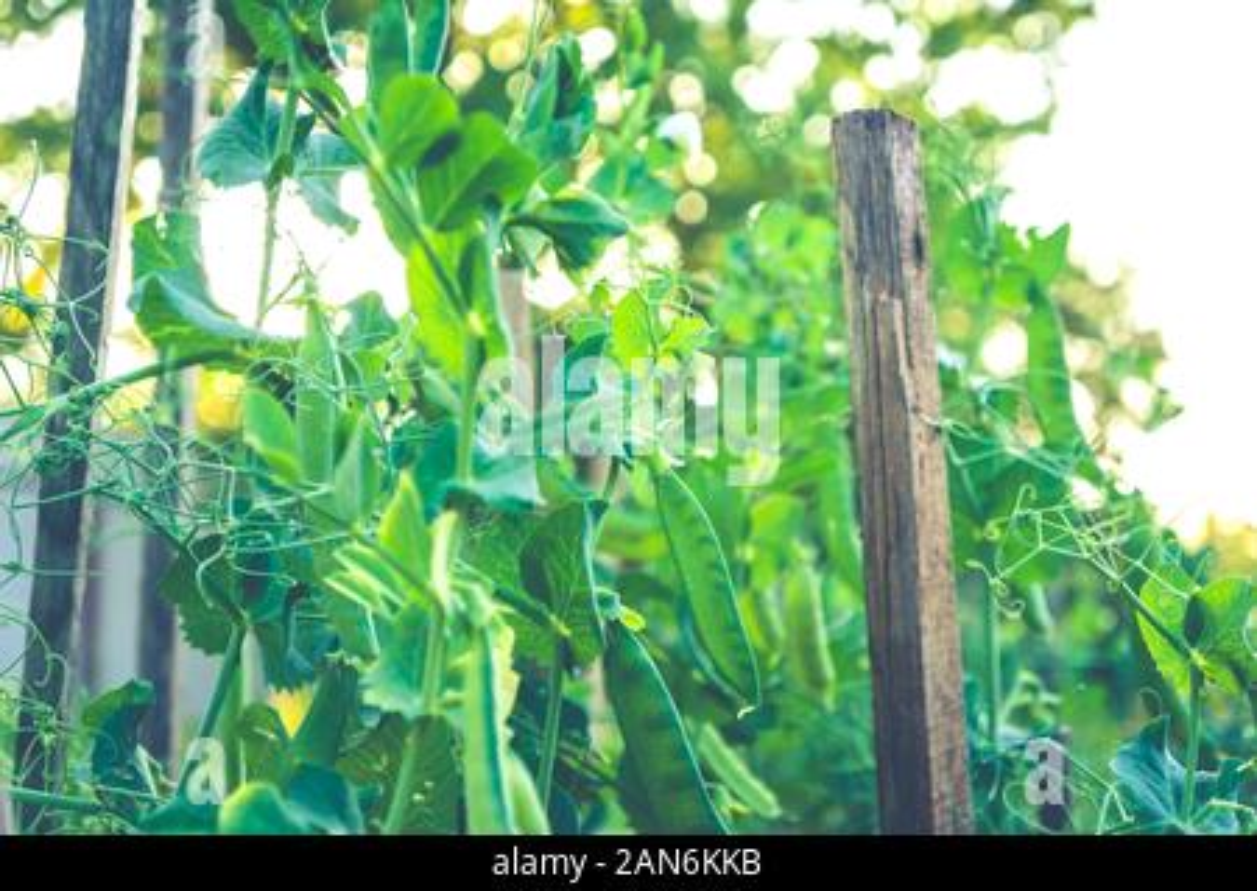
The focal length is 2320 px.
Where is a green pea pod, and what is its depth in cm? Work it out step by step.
Location: (708, 585)
Edge pixels: (666, 470), (752, 705)
Size in the image = √((752 - 666)² + (705 - 470)²) = 250 px
True size ≈ 9.1 cm
Depth = focal length · true size / size in the image = 2320 · 9.1 / 250 = 84.4 cm
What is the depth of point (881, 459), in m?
0.763
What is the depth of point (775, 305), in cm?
118.9
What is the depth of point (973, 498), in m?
0.921
